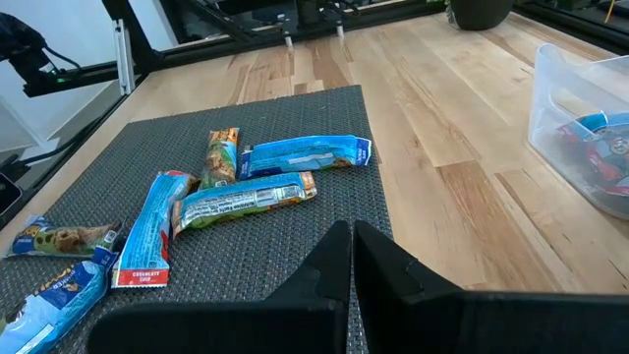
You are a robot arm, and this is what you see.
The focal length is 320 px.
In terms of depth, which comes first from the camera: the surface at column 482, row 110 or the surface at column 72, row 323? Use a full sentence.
Between the surface at column 482, row 110 and the surface at column 72, row 323, the one that comes first in depth is the surface at column 72, row 323.
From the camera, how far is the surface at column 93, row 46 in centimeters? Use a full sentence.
The surface at column 93, row 46 lies at roughly 230.9 centimeters from the camera.
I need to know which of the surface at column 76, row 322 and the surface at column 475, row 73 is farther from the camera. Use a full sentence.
Out of the surface at column 76, row 322 and the surface at column 475, row 73, the one further from the camera is the surface at column 475, row 73.
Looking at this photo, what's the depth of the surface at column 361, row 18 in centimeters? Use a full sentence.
The distance between the lens and the surface at column 361, row 18 is 64.9 centimeters.
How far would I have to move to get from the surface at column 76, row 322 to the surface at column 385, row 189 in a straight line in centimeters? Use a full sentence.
The 3D distance between the surface at column 76, row 322 and the surface at column 385, row 189 comes to 25.0 centimeters.
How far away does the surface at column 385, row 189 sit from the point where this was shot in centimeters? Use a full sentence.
Looking through the camera, the surface at column 385, row 189 is about 27.6 centimeters away.
